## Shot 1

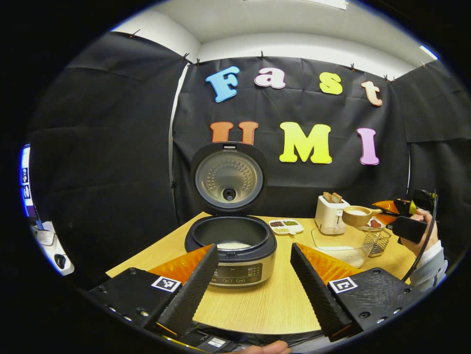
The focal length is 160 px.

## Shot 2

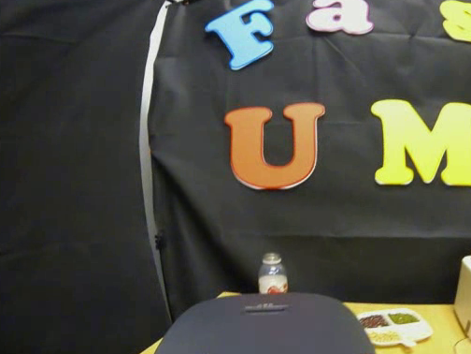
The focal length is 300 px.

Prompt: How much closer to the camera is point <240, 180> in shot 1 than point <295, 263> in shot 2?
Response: 32.2 cm

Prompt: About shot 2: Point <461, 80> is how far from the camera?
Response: 64.4 cm

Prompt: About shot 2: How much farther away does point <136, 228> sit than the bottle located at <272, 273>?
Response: 34.4 cm

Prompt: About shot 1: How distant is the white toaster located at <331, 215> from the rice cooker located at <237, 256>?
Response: 44.7 cm

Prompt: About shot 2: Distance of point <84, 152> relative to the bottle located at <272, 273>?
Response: 65.0 cm

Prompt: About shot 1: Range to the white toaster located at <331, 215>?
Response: 51.0 cm

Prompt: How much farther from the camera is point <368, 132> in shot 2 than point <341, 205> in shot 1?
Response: 23.1 cm

